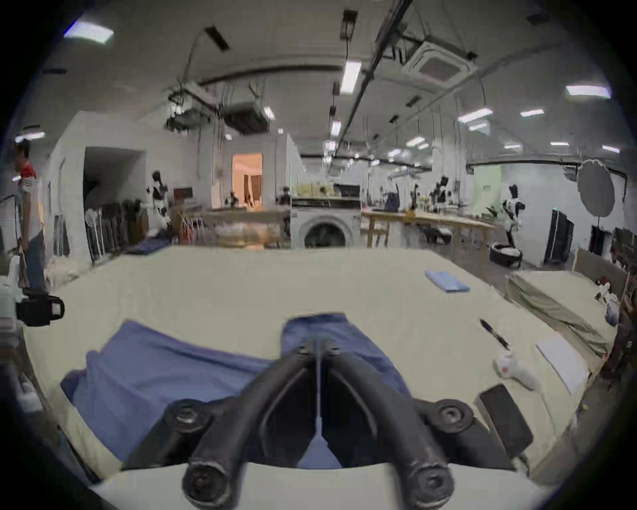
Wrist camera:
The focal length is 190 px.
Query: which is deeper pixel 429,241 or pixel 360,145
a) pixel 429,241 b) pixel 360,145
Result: b
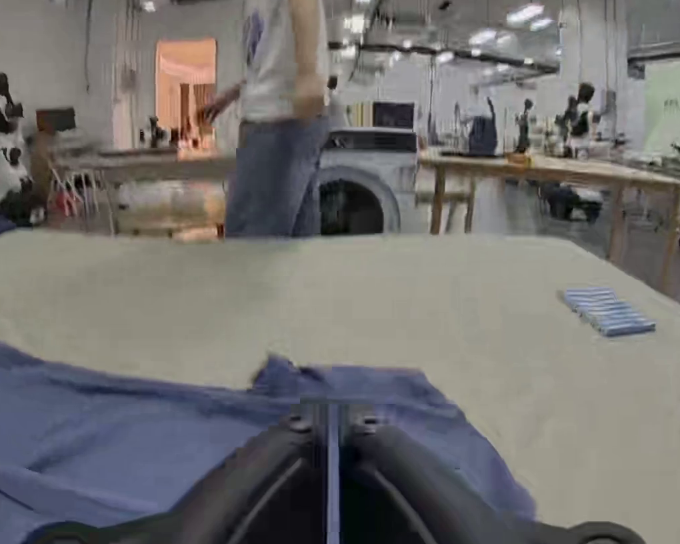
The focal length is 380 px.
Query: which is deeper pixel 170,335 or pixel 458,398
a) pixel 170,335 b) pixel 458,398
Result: a
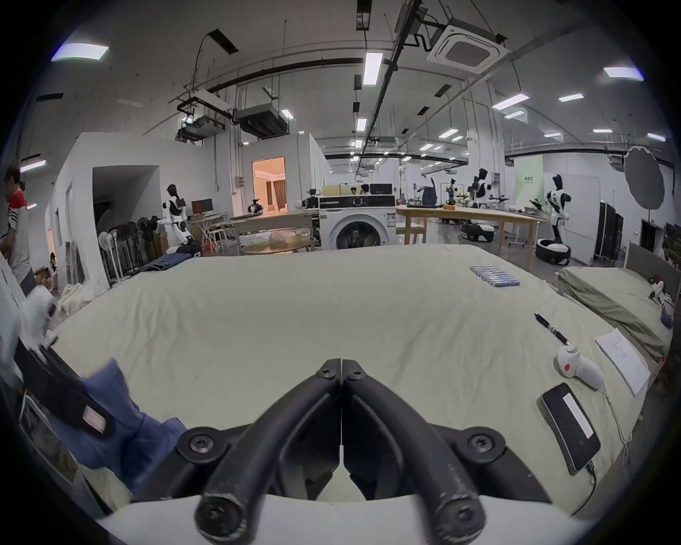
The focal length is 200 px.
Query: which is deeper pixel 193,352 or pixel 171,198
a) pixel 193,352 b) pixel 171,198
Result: b
